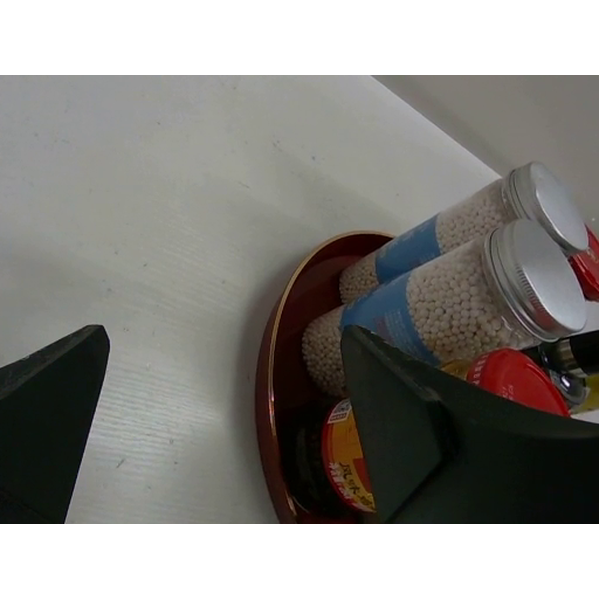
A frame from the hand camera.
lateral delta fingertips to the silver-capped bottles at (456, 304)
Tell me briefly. Approximately 4.3 inches to the right.
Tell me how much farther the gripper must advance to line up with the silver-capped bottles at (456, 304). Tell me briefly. 1.9 inches ahead.
